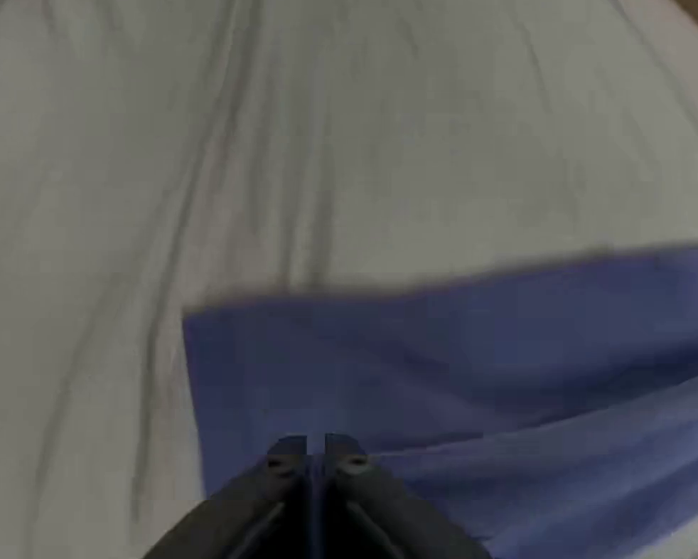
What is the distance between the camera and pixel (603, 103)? Roughly 29.5 cm.
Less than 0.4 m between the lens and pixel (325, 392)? yes
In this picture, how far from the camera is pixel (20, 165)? 21.3 cm.
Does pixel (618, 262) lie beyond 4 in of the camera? yes
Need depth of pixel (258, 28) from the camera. 28.8 cm, roughly.
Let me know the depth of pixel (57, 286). Close to 18.0 cm.
